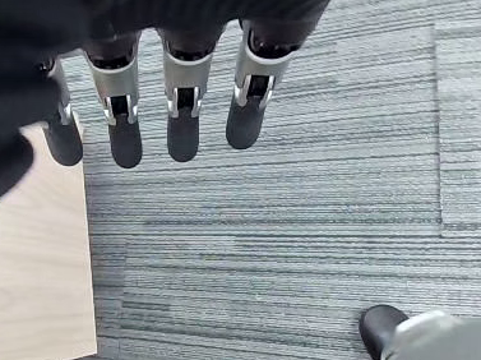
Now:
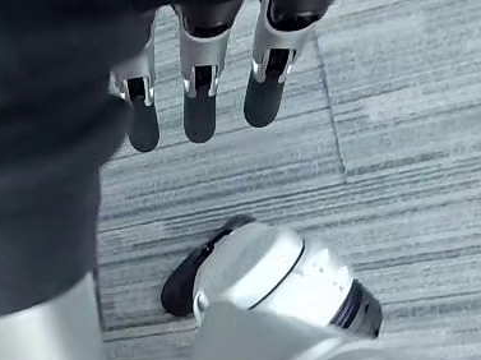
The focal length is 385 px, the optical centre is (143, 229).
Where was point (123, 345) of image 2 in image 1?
[169, 348]
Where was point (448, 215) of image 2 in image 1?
out of view
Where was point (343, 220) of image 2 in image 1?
[430, 274]
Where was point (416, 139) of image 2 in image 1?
out of view
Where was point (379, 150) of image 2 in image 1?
out of view
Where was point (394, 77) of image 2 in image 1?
out of view
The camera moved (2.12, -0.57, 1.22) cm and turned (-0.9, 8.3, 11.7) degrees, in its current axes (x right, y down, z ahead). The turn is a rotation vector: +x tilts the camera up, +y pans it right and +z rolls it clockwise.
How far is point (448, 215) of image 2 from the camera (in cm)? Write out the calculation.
Match in image 1: out of view, so can't triangulate
Estimated depth ≈ 52.2 cm
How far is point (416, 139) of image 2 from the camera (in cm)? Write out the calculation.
Match in image 1: out of view, so can't triangulate
Estimated depth ≈ 53.6 cm
